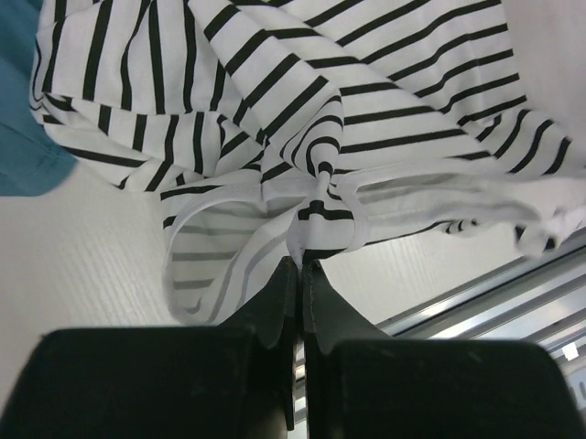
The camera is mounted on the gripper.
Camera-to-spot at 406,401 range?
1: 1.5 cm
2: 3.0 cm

2

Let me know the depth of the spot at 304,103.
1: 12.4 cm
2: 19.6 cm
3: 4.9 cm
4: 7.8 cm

2

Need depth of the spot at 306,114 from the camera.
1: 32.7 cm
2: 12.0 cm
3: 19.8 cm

3

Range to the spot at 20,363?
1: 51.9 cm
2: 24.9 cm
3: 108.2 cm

2

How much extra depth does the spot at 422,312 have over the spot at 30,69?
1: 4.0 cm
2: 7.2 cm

2

